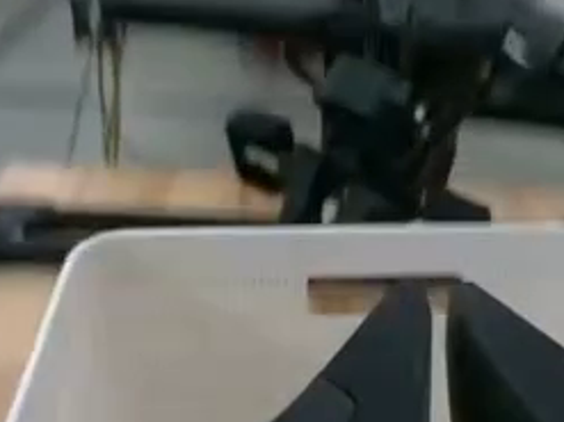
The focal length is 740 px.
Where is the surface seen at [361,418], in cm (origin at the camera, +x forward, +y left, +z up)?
(6.6, -0.7, -1.8)

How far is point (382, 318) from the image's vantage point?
0.093 meters

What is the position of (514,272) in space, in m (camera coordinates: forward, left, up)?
(0.439, -0.142, -0.038)

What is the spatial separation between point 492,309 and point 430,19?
0.406 m

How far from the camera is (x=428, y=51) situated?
0.468m

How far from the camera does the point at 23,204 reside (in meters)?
0.730

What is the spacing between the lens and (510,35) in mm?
473

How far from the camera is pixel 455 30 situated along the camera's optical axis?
1.526 feet

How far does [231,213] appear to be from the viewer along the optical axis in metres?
0.734

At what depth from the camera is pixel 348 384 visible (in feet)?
0.239

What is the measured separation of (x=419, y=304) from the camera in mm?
97

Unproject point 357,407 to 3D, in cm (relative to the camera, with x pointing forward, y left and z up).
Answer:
(6.8, -0.7, -1.8)

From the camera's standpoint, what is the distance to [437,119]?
46.8cm
